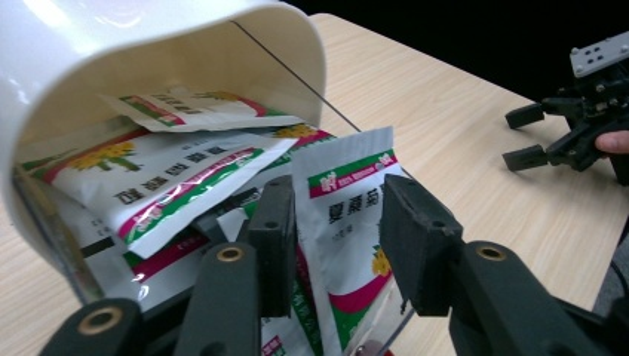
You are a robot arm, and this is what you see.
The distance from the camera to pixel column 70, row 146 is 5.3 inches.
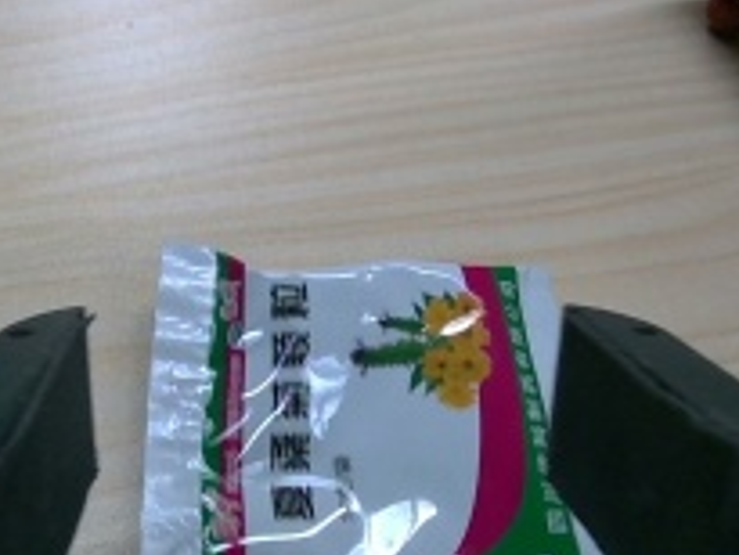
The distance from the camera to pixel column 337, row 398 is 5.6 inches.
